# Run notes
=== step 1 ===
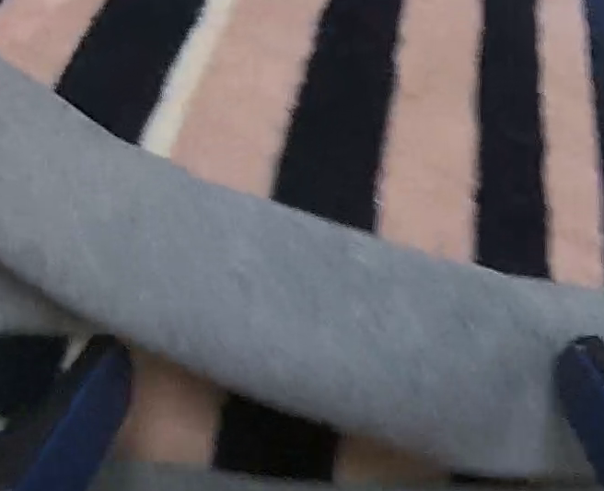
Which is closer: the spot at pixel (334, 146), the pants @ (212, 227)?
pants @ (212, 227)
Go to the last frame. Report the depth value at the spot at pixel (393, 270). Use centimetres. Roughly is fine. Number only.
12
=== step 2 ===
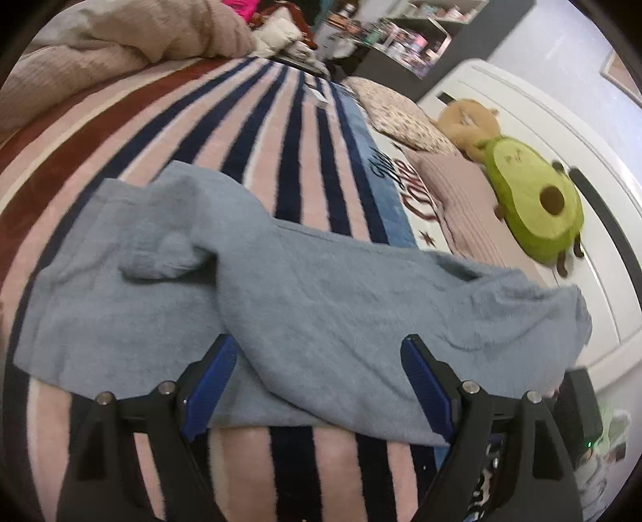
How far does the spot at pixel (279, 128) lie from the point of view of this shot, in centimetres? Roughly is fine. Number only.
39
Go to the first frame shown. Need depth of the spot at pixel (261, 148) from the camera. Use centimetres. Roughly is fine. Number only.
17
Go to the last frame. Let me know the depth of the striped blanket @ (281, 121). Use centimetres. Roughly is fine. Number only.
41
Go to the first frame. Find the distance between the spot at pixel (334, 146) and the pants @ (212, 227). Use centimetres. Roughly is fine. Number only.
7
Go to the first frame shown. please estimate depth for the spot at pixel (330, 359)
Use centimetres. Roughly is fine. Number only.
11
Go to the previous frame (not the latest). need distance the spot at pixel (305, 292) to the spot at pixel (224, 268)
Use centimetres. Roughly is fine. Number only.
2
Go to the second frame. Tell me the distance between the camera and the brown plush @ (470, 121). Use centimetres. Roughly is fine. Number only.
70
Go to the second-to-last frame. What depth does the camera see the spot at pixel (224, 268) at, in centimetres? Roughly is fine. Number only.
12
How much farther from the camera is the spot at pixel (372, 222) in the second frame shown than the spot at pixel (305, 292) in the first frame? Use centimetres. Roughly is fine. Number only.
22
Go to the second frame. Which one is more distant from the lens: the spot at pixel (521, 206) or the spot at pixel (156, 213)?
spot at pixel (521, 206)
